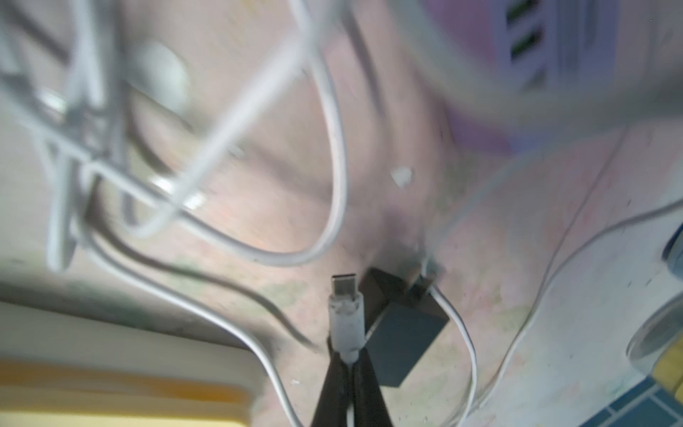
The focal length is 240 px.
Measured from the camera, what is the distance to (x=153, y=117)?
85 mm

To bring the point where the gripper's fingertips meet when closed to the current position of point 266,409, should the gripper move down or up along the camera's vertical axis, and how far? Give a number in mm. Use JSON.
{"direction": "down", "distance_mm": 68}

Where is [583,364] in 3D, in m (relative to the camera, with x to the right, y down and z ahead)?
(0.288, 0.161, 0.288)

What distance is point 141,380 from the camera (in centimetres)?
9.9

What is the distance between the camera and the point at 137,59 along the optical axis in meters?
0.078

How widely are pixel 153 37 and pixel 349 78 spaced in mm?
67

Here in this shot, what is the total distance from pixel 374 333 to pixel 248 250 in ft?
0.244

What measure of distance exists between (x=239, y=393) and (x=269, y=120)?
120 millimetres

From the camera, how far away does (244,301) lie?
0.124 meters

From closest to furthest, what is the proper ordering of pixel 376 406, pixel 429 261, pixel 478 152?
pixel 376 406 < pixel 478 152 < pixel 429 261

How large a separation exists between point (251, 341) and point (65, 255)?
84mm

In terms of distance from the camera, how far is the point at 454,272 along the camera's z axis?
0.525 ft

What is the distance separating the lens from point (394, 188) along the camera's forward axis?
12.3cm

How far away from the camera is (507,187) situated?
0.143 meters

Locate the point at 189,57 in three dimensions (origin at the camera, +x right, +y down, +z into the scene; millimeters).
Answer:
(-53, -52, 81)

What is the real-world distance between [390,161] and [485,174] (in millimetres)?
60

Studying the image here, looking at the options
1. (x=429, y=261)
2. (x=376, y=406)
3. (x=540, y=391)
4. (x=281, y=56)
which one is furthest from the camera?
(x=540, y=391)

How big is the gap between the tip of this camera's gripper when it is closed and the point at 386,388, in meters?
0.124

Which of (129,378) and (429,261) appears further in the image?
(429,261)

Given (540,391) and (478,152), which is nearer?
(478,152)

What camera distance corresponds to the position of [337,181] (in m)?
0.113

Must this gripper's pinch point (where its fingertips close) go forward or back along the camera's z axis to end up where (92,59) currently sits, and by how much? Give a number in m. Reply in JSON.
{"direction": "back", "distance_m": 0.020}

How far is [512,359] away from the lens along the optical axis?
0.760 feet

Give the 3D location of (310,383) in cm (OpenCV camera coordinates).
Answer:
(-2.3, 10.3, 16.3)

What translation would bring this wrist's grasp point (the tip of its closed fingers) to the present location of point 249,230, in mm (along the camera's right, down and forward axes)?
(-44, -47, 15)

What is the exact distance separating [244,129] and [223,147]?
0.011m
